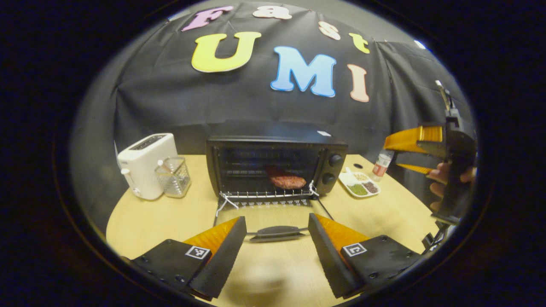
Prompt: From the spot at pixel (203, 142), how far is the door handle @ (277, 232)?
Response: Measured point to point, the spot at pixel (203, 142) and the door handle @ (277, 232) are 53.5 centimeters apart.

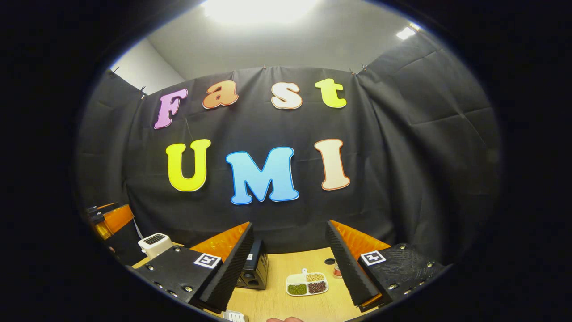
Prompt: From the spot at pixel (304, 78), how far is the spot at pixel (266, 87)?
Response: Measured point to point, the spot at pixel (304, 78) and the spot at pixel (266, 87) are 26.2 centimeters apart.

